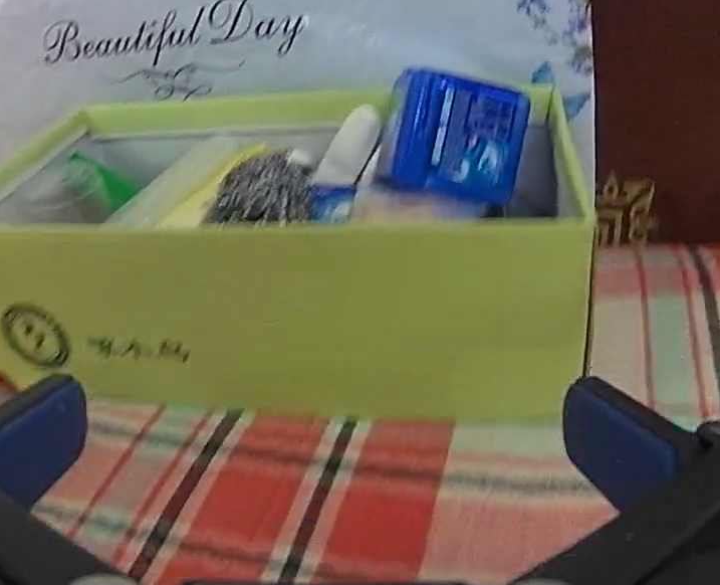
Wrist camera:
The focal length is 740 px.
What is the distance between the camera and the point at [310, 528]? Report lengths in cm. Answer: 25.5
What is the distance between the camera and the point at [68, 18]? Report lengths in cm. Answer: 41.0
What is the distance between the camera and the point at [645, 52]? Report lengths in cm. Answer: 35.5
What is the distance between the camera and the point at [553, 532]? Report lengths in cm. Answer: 24.4
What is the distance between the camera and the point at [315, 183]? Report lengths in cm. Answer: 39.2
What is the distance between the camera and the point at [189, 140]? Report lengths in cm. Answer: 41.5
